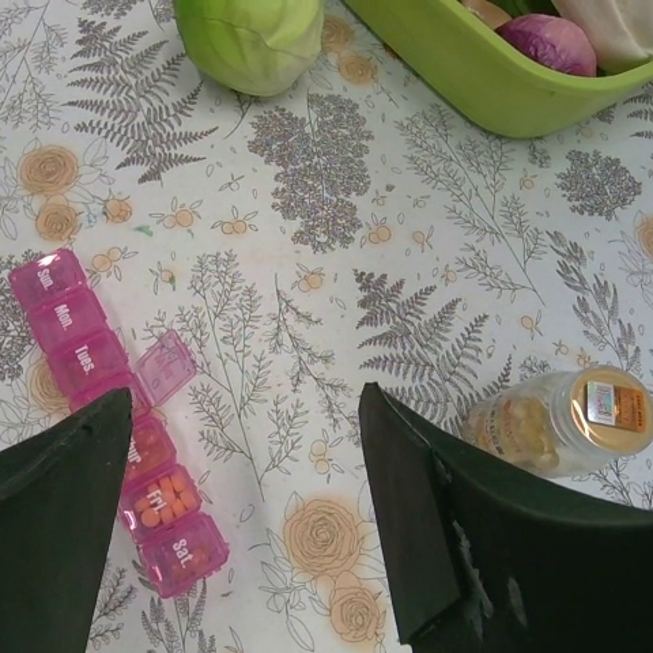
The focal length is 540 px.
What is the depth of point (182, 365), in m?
0.302
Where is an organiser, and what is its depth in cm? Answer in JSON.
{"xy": [178, 540], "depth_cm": 26.5}
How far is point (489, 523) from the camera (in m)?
0.071
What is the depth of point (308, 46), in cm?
33.4
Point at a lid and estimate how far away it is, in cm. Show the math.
Pixel: (611, 404)
Endpoints: (612, 367), (612, 452)
Size in the image = 452 − 367 = 85 px
True size ≈ 3.7 cm
Distance from the camera = focal length × true size ÷ size in the image = 540 × 3.7 ÷ 85 = 23.5 cm
